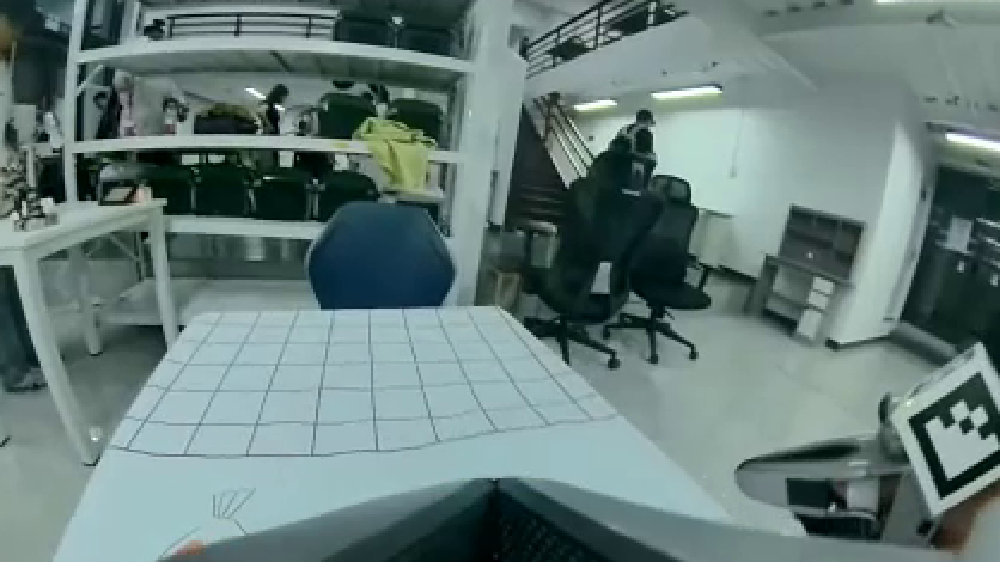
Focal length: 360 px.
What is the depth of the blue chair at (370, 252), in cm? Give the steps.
Real span ~ 41.5 cm
Opposite edges: (306, 254), (447, 251)
Span in the image = sqrt((447 - 306)**2 + (254 - 251)**2) = 141 px
Depth = focal length * real span / span in the image = 360 * 41.5 / 141 = 106.0 cm
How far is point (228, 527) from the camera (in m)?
0.24
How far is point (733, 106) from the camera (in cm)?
357.6
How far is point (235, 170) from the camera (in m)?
1.45
